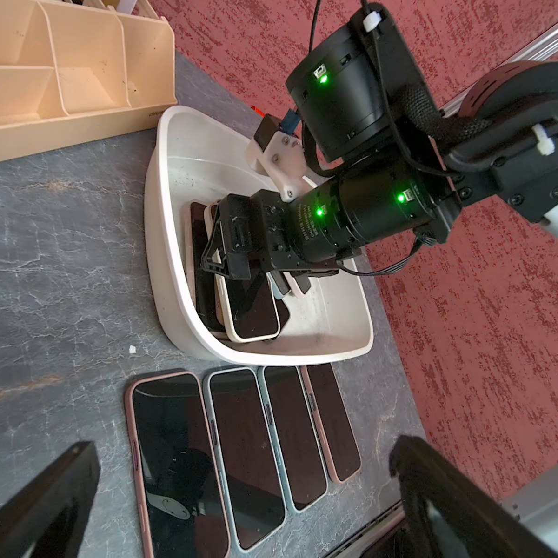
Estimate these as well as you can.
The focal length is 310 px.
Does the pink-cased phone at <135, 384> lie on the left-hand or right-hand side of the gripper? -> left
Given the gripper's current pointing direction, how far ahead of the fingertips is the pink-cased phone at <135, 384>, in metres? Digits only. -> 0.137
